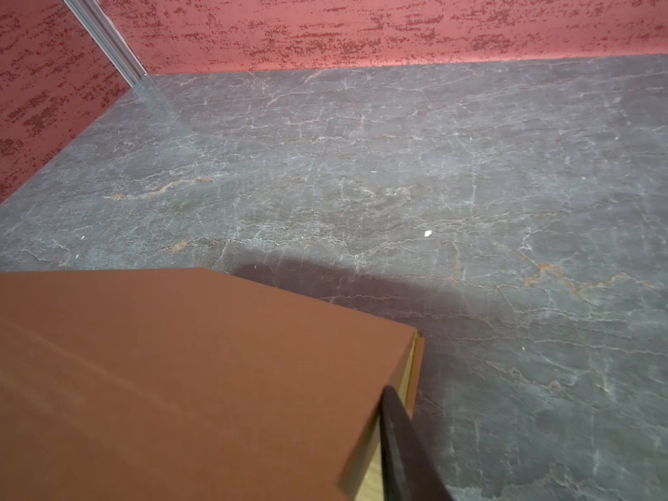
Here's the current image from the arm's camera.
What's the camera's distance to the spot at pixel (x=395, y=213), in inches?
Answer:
I'd say 11.0 inches.
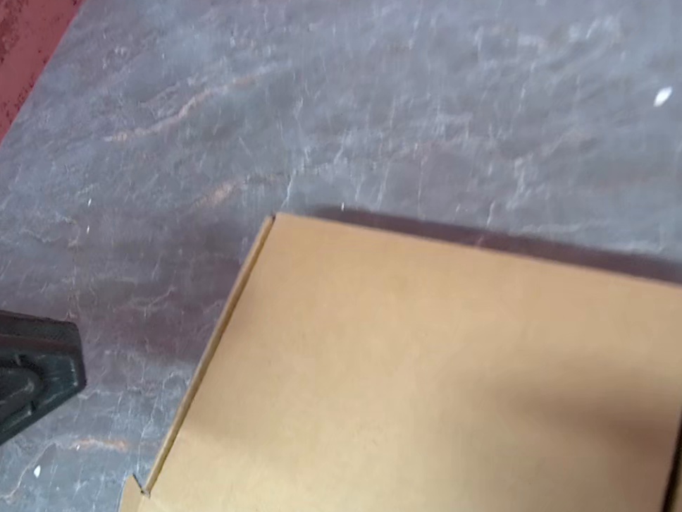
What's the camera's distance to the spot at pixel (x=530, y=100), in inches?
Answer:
I'd say 10.2 inches.
